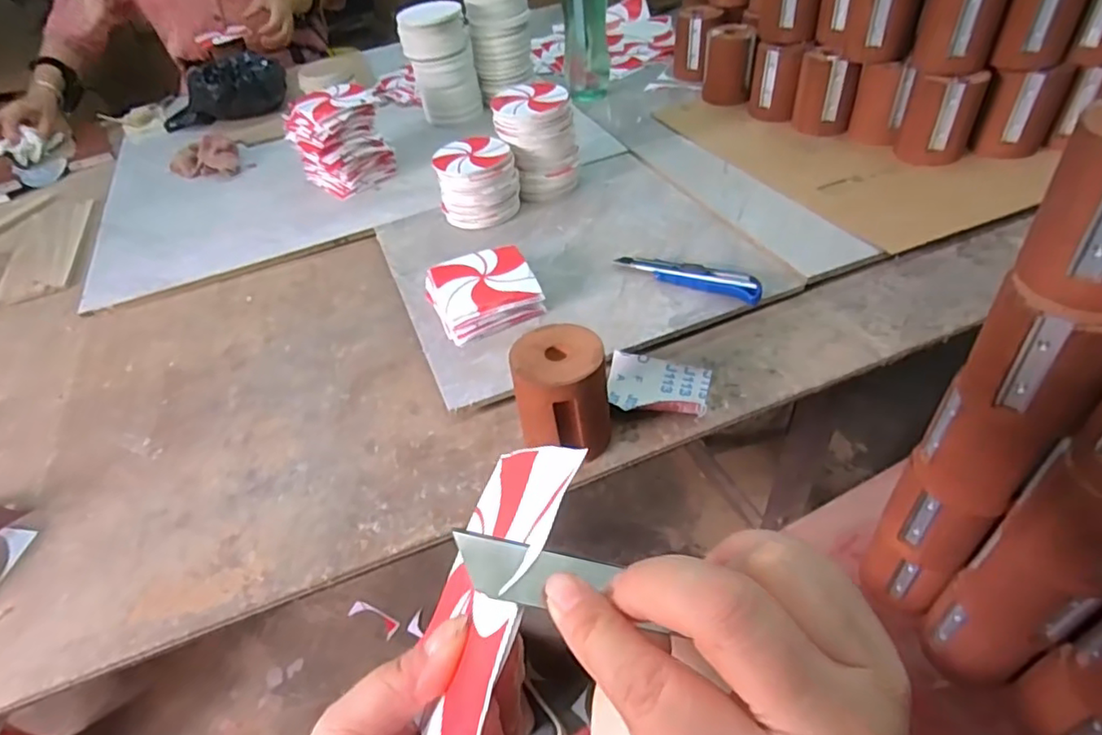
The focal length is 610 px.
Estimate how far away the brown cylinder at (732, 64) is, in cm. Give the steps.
Edge pixels: (734, 23), (722, 106)
Actual size ≈ 13.5 cm
Size in pixels = √((734 − 722)² + (106 − 23)²) = 84 px
Distance = focal length × actual size ÷ size in pixels = 610 × 13.5 ÷ 84 = 98.0 cm
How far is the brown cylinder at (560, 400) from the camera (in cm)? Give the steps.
Edge pixels: (587, 327), (587, 461)
Actual size ≈ 11.4 cm
Size in pixels = 461 − 327 = 134 px
Distance = focal length × actual size ÷ size in pixels = 610 × 11.4 ÷ 134 = 51.9 cm
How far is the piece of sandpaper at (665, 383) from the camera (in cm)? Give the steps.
Edge pixels: (607, 378), (708, 395)
Actual size ≈ 9.6 cm
Size in pixels = √((708 − 607)² + (395 − 378)²) = 102 px
Distance = focal length × actual size ÷ size in pixels = 610 × 9.6 ÷ 102 = 57.4 cm
